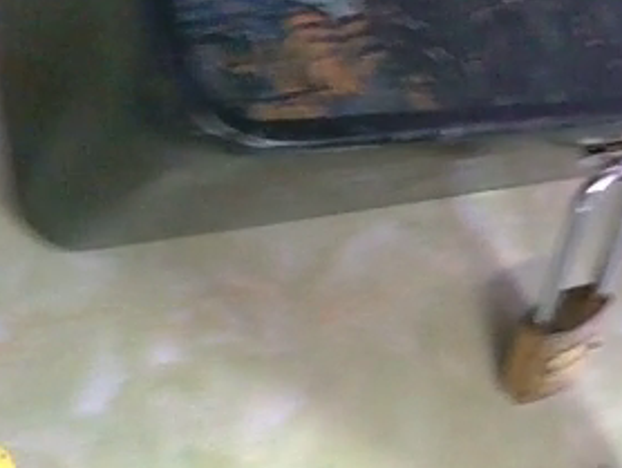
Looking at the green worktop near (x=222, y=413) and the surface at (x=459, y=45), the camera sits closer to the surface at (x=459, y=45).
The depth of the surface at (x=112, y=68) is 12.4 centimetres.
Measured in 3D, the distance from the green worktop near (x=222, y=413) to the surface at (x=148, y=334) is 2.4 centimetres.
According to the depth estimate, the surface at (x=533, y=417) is 24.5 centimetres from the camera.
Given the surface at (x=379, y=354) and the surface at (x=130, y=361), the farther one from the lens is the surface at (x=379, y=354).
